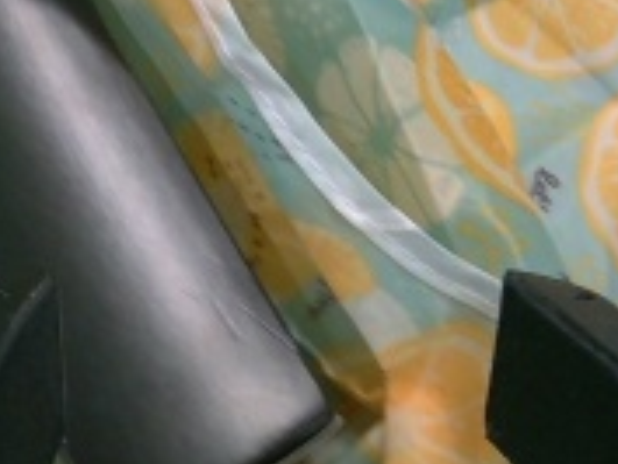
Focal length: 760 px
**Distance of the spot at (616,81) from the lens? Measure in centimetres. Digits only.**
18.1

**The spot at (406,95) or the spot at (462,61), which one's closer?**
spot at (406,95)

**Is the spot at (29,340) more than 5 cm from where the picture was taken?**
Yep.

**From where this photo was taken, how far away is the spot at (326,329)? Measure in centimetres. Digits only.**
15.0

